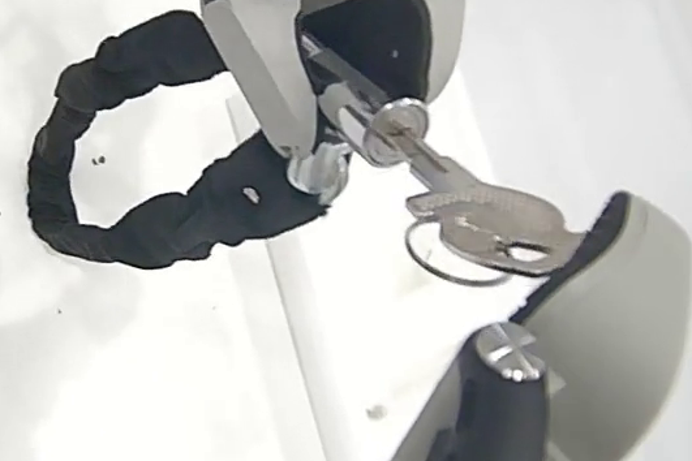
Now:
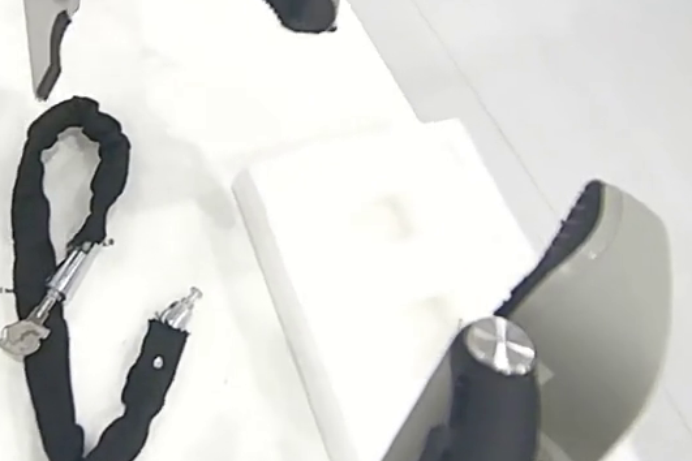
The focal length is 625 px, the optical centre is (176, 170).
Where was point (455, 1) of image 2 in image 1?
out of view
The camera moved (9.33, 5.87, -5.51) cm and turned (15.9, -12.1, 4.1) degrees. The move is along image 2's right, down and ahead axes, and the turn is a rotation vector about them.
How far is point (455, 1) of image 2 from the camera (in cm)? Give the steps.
Match in image 1: out of view, so can't triangulate
Depth ~ 150.0 cm
